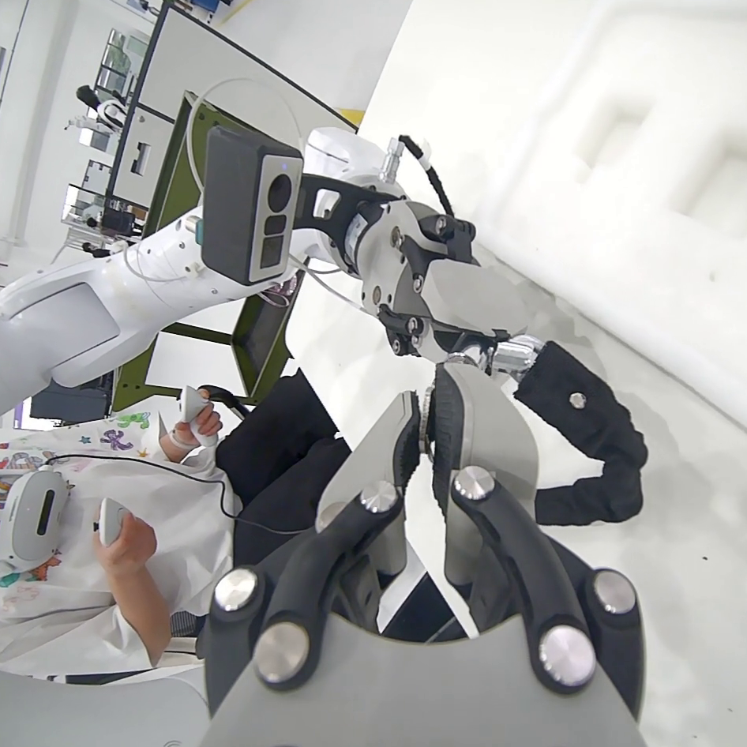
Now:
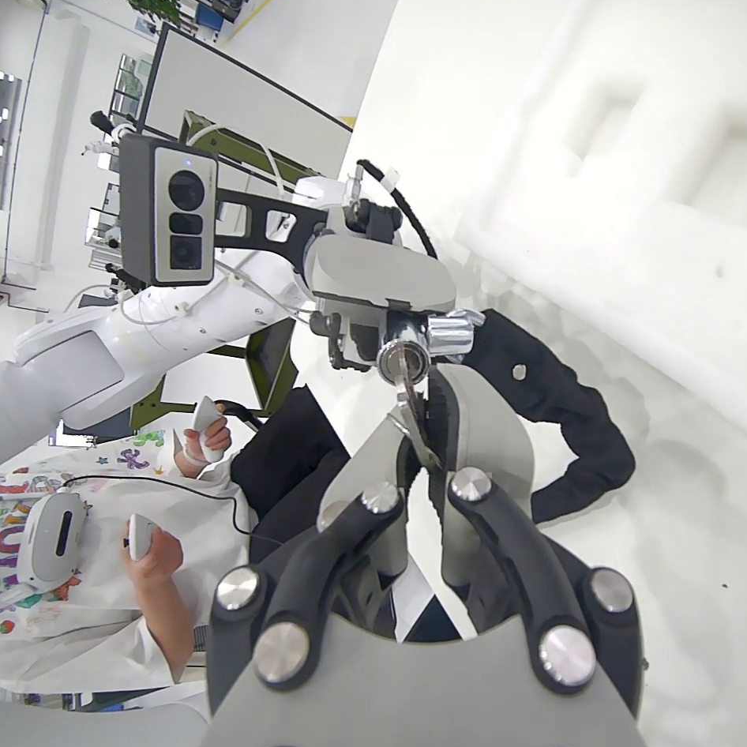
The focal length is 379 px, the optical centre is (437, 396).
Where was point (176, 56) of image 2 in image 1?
[175, 36]
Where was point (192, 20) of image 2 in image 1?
[186, 0]
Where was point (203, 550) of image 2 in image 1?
[186, 535]
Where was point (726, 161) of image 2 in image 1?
[722, 178]
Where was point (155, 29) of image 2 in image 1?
[149, 6]
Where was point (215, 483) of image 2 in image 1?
[201, 468]
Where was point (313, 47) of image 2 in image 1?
[311, 36]
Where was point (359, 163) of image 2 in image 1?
moved
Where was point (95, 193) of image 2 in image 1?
[75, 169]
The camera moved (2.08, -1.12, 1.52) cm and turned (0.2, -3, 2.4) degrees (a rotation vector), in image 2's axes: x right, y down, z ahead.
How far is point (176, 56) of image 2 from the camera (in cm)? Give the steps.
Same point in image 1: (175, 36)
Lens distortion: too large to triangulate
Depth ≈ 127.8 cm
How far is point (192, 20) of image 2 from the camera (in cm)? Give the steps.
Same point in image 1: (186, 0)
Lens distortion: too large to triangulate
Depth ≈ 435.9 cm
